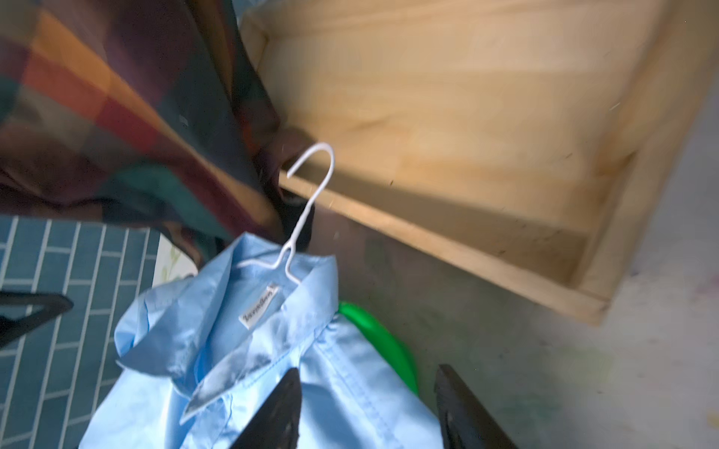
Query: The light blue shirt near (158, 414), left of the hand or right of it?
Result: left
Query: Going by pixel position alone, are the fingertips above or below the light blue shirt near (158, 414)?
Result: Above.
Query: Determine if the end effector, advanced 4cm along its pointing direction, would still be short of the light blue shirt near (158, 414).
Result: Yes.
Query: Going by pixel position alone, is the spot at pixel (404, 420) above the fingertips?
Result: No.
